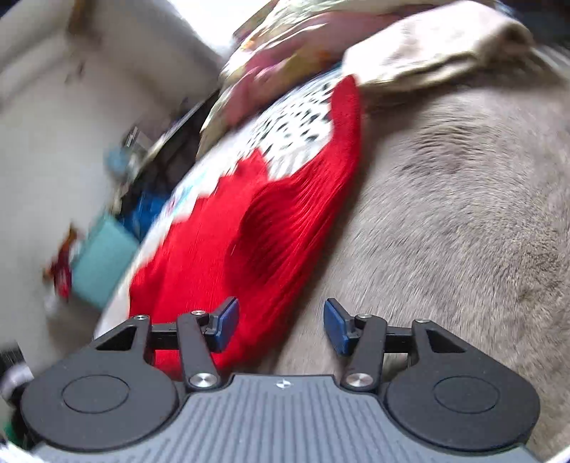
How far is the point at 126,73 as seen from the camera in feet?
5.672

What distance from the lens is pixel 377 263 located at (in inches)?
6.25

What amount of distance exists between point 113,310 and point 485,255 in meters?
0.776

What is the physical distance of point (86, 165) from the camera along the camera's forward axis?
149.4cm

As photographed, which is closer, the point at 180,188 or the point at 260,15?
the point at 180,188

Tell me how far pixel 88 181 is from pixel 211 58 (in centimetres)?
123.1

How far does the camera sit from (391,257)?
0.506 feet

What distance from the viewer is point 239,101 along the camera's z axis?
2.635ft

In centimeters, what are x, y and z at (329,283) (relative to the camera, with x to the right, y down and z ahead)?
(3.1, 2.9, 17.8)

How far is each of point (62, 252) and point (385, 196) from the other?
1.512 m

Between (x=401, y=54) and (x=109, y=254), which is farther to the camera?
(x=109, y=254)

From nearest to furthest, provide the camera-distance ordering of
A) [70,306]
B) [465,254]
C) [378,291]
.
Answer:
[465,254]
[378,291]
[70,306]

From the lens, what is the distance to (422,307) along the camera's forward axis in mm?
121

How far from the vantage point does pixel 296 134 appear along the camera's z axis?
39.5cm

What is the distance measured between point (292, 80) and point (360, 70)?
466 mm

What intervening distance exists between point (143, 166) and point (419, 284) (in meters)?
1.552

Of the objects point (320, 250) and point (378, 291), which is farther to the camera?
point (320, 250)

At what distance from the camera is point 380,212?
18.2 cm

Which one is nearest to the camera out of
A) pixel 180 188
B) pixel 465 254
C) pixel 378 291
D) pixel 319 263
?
pixel 465 254

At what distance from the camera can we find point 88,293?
3.521ft

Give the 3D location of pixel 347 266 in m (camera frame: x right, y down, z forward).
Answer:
(0.043, 0.017, 0.176)

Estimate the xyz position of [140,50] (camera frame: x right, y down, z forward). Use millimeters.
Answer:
(-1205, -1610, 1554)

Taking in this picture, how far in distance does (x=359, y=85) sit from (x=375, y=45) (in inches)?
5.71
